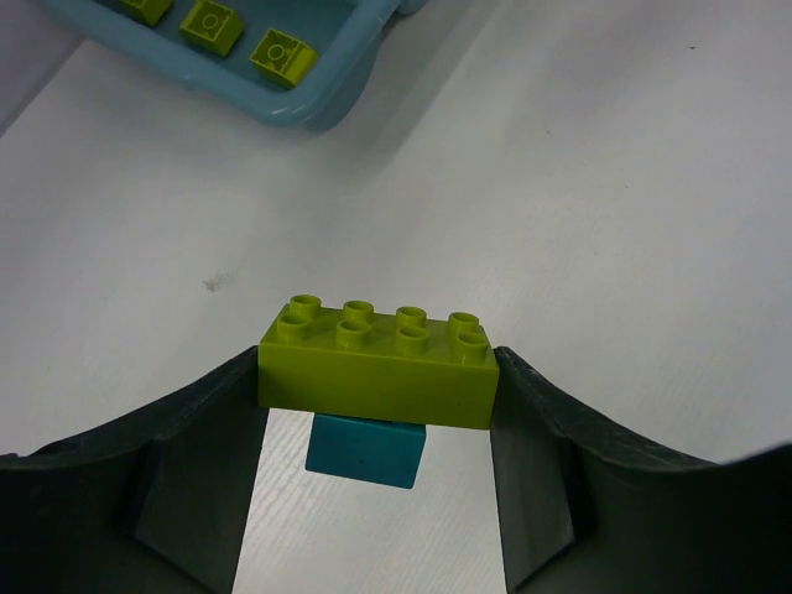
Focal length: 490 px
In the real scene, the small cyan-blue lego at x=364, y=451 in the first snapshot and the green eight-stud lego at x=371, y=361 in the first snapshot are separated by 28 mm, point to point.
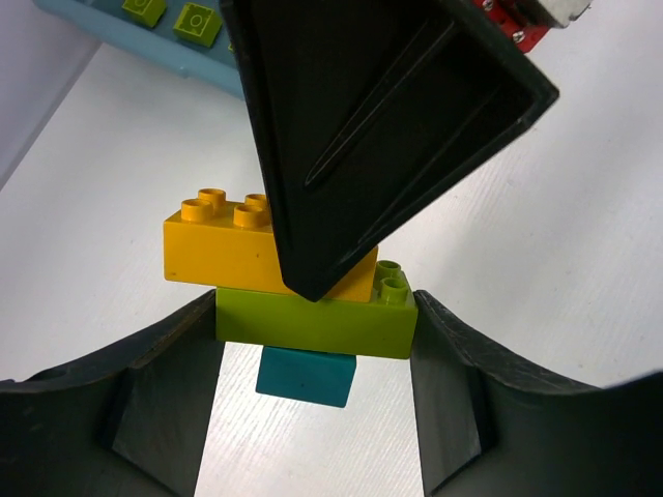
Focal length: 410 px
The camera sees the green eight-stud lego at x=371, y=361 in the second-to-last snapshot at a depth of 124 mm.
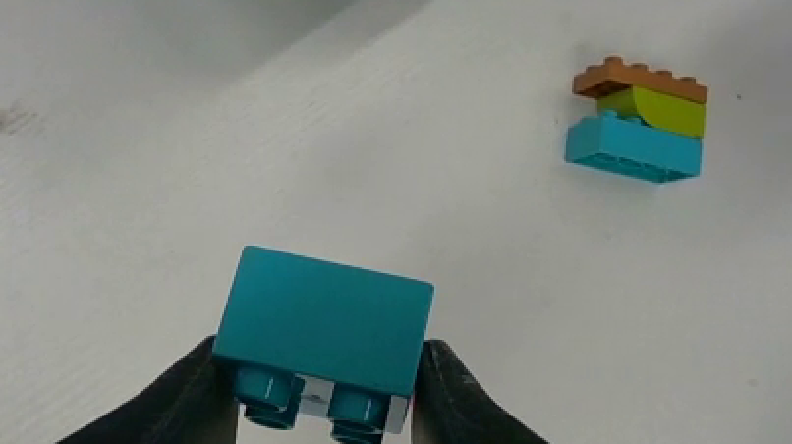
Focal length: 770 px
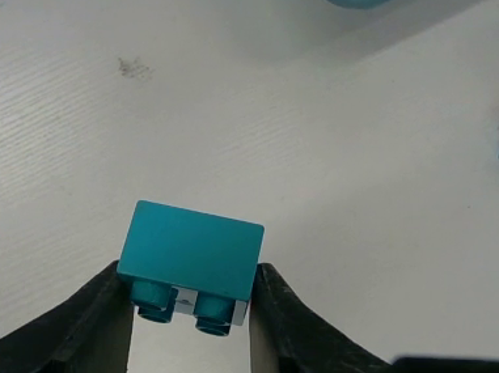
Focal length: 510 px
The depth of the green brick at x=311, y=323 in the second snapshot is 128 mm.
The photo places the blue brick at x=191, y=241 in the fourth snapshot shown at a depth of 120 mm.
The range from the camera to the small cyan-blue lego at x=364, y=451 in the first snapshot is 134 mm.
